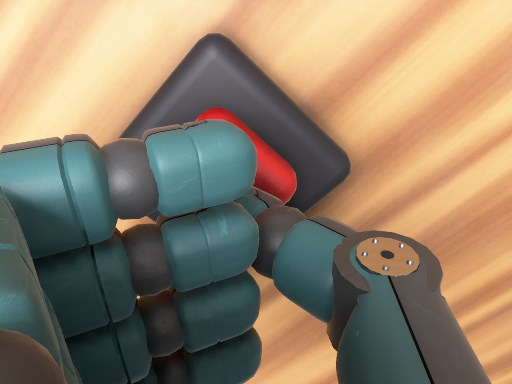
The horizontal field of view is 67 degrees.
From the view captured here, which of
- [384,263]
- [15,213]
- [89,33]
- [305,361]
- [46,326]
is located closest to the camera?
[46,326]

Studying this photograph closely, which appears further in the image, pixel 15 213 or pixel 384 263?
pixel 384 263

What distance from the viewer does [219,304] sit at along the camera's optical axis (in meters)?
0.131

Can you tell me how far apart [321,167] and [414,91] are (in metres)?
0.061

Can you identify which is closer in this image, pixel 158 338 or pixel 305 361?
pixel 158 338

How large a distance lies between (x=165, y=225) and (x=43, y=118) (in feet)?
0.421

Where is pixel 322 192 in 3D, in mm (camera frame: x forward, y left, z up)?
(201, -34, 0)

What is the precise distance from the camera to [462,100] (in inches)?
7.80

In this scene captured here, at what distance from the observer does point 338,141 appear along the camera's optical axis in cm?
20.9

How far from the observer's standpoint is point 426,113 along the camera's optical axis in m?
0.202

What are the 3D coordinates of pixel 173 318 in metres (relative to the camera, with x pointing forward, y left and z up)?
(0.128, 0.027, -0.042)

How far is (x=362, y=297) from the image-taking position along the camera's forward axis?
0.106m

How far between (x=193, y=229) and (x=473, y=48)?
0.162 meters

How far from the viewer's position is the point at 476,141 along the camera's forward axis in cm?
20.9

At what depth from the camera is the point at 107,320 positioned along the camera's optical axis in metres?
0.112

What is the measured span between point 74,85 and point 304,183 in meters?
0.125

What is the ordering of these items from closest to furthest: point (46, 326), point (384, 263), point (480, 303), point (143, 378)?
point (46, 326)
point (384, 263)
point (143, 378)
point (480, 303)

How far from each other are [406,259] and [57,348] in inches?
3.60

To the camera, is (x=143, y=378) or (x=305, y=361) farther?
(x=305, y=361)

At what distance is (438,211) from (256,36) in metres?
0.146

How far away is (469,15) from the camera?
17.9cm

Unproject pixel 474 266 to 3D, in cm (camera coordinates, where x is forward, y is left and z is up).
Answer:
(25.2, -14.1, -4.8)

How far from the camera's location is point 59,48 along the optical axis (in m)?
0.186
